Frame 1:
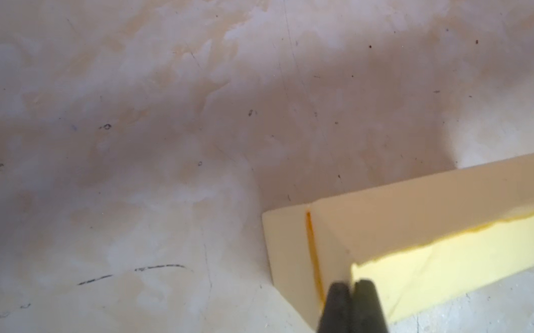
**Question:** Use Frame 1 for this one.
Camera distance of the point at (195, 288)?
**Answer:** Along the camera's viewing axis, the point at (195, 288) is 21.3 centimeters out.

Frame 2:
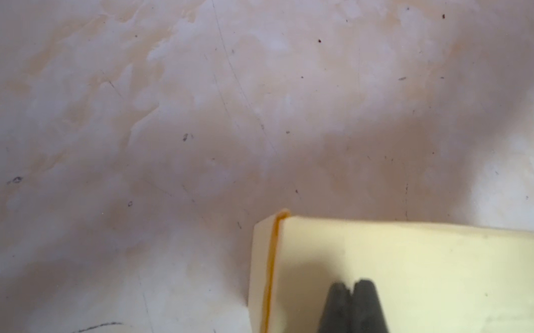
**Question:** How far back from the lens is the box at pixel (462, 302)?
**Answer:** The camera is separated from the box at pixel (462, 302) by 10.7 centimeters.

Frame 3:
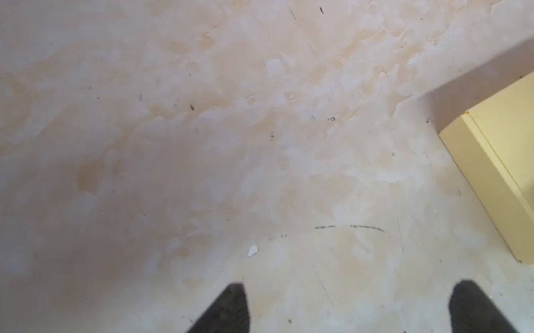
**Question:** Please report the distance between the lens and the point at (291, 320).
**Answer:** The z-distance from the camera to the point at (291, 320) is 22.4 centimeters.

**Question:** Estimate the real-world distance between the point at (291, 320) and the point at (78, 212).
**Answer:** The 3D distance between the point at (291, 320) and the point at (78, 212) comes to 14.3 centimeters.

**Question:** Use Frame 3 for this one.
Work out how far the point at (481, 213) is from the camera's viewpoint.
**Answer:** The distance between the lens and the point at (481, 213) is 22.9 centimeters.

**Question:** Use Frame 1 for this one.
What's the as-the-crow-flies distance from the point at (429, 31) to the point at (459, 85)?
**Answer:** Going straight from the point at (429, 31) to the point at (459, 85) covers 5.0 centimeters.

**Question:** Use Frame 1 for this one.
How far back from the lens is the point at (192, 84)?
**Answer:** Along the camera's viewing axis, the point at (192, 84) is 22.3 centimeters out.

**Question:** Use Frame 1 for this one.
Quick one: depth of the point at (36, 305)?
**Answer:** In camera coordinates, the point at (36, 305) has a depth of 20.4 centimeters.

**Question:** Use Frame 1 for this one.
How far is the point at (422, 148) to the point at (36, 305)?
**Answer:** The vector from the point at (422, 148) to the point at (36, 305) has a length of 23.5 centimeters.

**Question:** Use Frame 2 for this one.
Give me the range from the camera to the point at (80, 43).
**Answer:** The point at (80, 43) lies at roughly 21.7 centimeters from the camera.

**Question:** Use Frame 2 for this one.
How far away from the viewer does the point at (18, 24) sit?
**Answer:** The distance from the camera to the point at (18, 24) is 21.7 centimeters.

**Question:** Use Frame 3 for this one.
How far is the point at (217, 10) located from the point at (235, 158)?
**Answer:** Measured in 3D, the distance from the point at (217, 10) to the point at (235, 158) is 11.9 centimeters.

